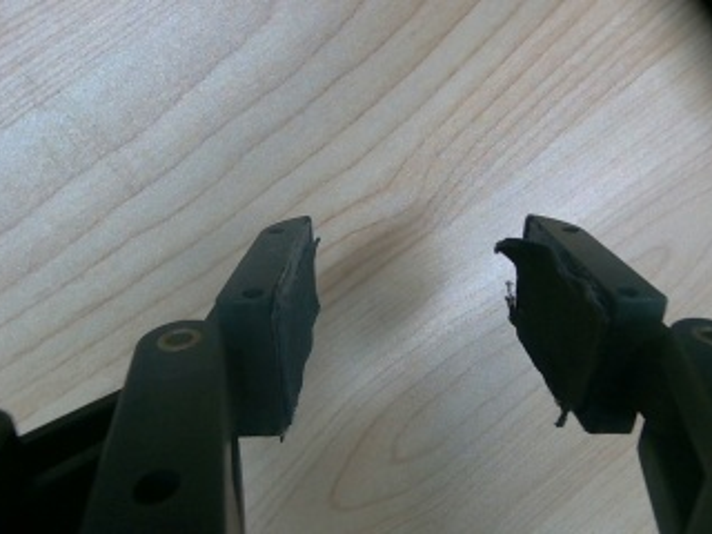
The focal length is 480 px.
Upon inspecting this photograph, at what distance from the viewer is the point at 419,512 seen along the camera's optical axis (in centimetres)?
14.1

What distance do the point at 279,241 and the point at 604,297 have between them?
60mm

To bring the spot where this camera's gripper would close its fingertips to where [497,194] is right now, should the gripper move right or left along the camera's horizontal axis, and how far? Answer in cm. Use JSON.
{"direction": "right", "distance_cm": 3.0}

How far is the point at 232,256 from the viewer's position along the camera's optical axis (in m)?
0.13

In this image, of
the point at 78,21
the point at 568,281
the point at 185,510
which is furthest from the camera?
the point at 78,21

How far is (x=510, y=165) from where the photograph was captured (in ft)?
0.45

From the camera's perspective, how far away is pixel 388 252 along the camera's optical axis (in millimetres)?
135

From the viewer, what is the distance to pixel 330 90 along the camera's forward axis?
5.18 inches

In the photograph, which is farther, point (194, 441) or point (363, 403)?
point (363, 403)

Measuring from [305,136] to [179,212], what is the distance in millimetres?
39

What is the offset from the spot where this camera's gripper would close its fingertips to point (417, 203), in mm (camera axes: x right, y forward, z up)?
(6, 28, 13)

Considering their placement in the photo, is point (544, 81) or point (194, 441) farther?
point (544, 81)

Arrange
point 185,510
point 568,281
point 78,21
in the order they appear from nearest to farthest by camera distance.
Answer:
point 185,510 → point 568,281 → point 78,21

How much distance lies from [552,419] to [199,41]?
14.6 cm

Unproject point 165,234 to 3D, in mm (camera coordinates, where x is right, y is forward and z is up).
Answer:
(-50, 130, 8)

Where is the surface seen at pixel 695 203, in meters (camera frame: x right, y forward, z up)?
(0.105, 0.143, 0.020)

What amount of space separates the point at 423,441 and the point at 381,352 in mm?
30

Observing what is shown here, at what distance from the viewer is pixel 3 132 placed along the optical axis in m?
0.12

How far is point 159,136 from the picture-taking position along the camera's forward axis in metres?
0.13

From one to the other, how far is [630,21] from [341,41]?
8.6cm

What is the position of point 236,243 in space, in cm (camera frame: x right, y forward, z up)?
(-3.2, 13.2, 0.6)

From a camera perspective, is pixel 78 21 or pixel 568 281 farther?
pixel 78 21

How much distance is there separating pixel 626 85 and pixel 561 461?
0.12 metres

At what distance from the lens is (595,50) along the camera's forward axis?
137 mm

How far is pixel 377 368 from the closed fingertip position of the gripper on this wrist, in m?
0.04

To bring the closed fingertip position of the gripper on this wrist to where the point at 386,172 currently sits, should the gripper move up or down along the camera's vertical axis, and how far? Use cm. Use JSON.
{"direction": "up", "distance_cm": 2.2}

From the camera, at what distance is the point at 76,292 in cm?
12.9
